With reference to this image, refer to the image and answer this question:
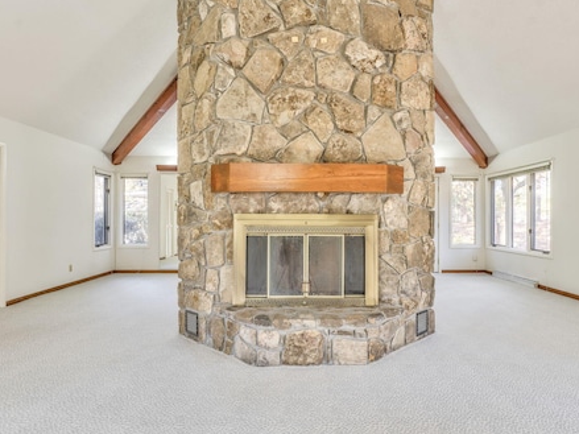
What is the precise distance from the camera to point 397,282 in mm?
2999

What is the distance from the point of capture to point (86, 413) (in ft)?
6.84

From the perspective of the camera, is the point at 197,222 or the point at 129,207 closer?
the point at 197,222

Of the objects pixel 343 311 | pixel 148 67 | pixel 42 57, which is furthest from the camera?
pixel 148 67

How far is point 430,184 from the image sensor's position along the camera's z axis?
3229 mm

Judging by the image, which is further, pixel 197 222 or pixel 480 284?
pixel 480 284

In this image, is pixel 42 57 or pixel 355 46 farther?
pixel 42 57

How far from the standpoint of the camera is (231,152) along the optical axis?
299cm

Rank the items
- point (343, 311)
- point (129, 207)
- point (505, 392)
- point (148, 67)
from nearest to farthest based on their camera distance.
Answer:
point (505, 392) → point (343, 311) → point (148, 67) → point (129, 207)

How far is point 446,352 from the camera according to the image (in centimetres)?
286

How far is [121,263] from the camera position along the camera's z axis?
704 cm

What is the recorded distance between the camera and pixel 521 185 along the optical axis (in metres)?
5.89

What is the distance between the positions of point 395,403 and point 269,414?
700mm

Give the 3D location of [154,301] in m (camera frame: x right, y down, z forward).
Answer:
(-1.61, 1.02, 4.74)

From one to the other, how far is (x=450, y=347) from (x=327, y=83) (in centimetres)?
229

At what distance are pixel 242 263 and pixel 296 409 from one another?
3.76ft

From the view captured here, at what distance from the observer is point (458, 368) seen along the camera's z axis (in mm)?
2559

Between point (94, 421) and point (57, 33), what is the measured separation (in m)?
3.49

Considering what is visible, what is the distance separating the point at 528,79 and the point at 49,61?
5188mm

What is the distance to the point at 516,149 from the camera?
19.2ft

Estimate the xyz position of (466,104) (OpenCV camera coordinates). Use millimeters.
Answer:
(2652, -1678, 5572)

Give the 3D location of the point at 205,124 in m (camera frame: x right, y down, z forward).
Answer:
(-0.67, -0.74, 3.10)

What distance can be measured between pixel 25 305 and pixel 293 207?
3647mm
